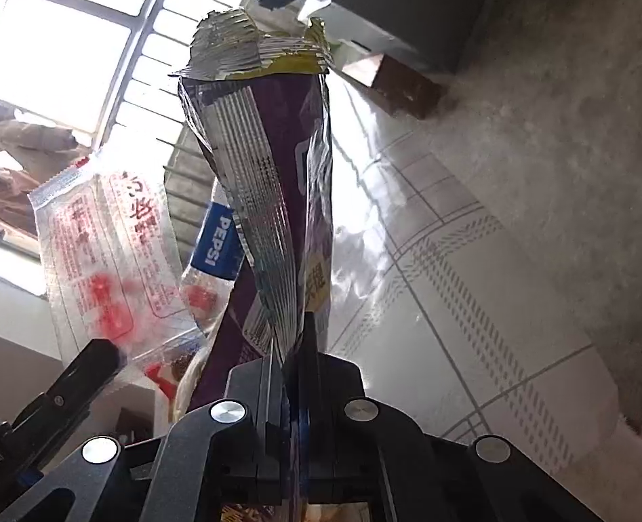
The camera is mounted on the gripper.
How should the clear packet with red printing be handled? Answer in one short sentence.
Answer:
Pinch it gently by an edge so the thin plastic doesn't tear.
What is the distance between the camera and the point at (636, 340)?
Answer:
The camera is 449 millimeters from the point at (636, 340).
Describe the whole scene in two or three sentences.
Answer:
A black gripper is closed on a shiny, silver-and-purple wrapper in the middle of the view. To the left are a clear plastic packet with red printed characters and a clear bottle with a blue label, with a bright barred window behind them. To the right, a glossy white surface with a grey line pattern lies beside a rough grey floor.
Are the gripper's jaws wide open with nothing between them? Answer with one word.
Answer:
No
